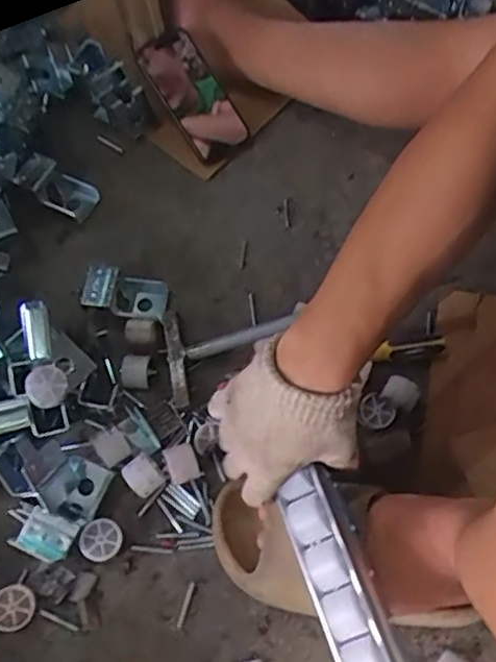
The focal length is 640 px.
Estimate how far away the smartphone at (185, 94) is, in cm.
70.9
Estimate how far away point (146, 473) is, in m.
0.569
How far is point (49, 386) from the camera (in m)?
0.553
